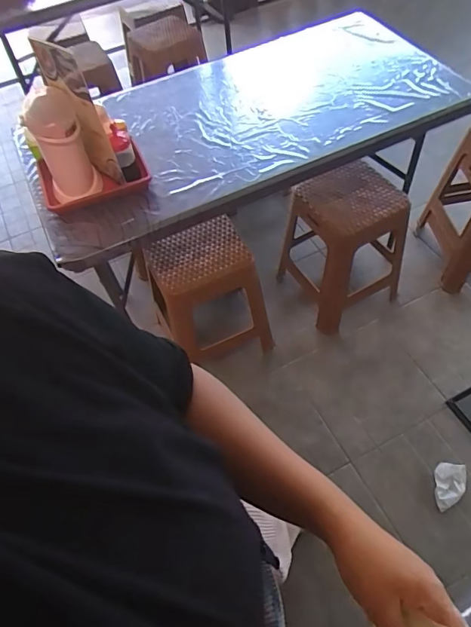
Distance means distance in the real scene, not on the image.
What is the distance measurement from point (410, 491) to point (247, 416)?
113.7 centimetres

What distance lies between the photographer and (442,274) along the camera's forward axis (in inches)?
68.66

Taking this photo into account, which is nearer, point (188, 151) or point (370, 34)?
point (188, 151)

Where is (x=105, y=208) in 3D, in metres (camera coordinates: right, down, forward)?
(-0.310, -0.251, 1.062)

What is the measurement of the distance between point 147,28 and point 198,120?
4.336 feet

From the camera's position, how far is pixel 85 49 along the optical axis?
2044 mm

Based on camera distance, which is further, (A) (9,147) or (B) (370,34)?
(A) (9,147)

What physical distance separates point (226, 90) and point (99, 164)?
527 millimetres

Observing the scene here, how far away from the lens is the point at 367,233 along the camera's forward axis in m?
1.39

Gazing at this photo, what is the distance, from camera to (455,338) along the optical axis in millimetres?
1626

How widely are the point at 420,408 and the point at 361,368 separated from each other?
234 millimetres

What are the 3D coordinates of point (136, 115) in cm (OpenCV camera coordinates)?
(-28.5, -57.4, 129.2)

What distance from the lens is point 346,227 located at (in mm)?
1360

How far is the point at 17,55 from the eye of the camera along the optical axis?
6.686 feet

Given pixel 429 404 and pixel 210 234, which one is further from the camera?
pixel 429 404

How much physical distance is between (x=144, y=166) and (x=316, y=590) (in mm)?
1243

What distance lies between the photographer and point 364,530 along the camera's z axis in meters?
0.36

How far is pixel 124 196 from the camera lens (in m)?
1.08

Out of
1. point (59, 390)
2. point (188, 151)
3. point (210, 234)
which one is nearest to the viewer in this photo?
point (59, 390)

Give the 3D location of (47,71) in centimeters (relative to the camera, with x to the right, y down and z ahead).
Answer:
(-40.8, -52.8, 97.1)

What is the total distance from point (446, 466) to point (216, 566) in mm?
1318

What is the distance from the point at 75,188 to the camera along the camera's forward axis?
42.18 inches

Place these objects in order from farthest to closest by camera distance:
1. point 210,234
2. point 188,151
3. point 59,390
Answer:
point 210,234
point 188,151
point 59,390
